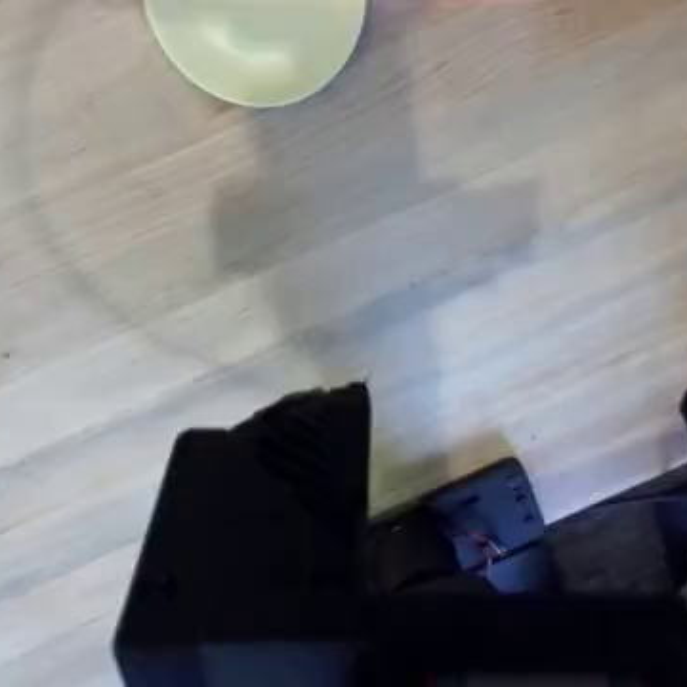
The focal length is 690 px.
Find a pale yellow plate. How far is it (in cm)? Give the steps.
Pixel: (258, 50)
Edge pixels: (168, 53), (350, 53)
Size in pixels = 350 - 168 = 182 px
Actual size ≈ 9.7 cm
Distance = focal length · actual size / size in pixels = 690 · 9.7 / 182 = 36.8 cm
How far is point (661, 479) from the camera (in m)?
0.532
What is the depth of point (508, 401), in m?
0.485
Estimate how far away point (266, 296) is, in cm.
43.1
